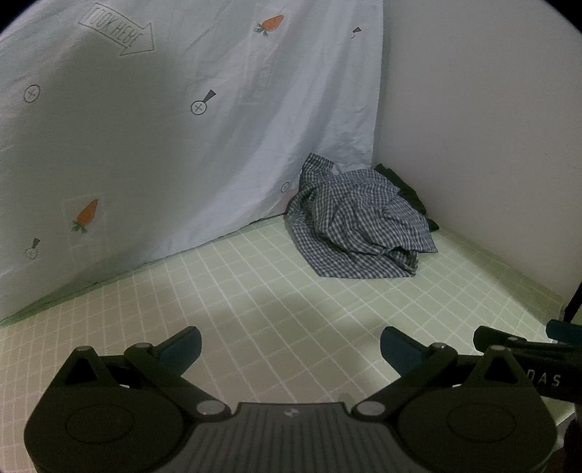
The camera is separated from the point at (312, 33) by 47cm.
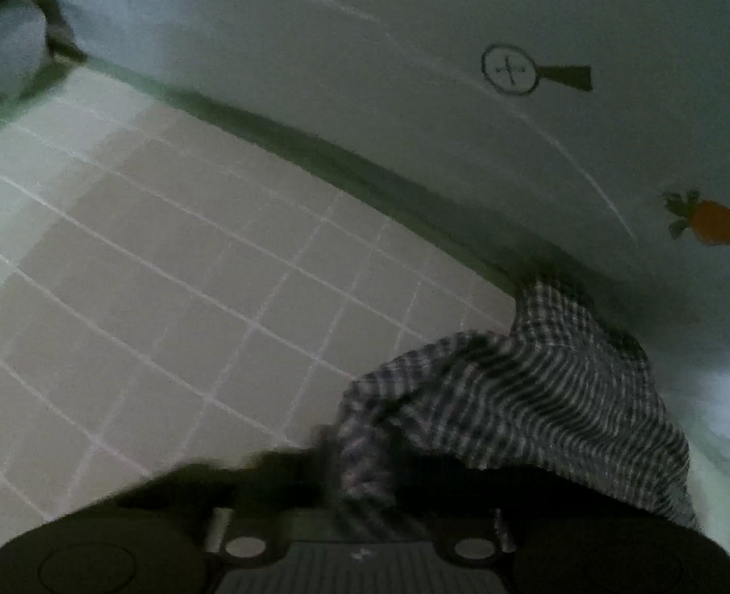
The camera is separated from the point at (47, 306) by 15cm.
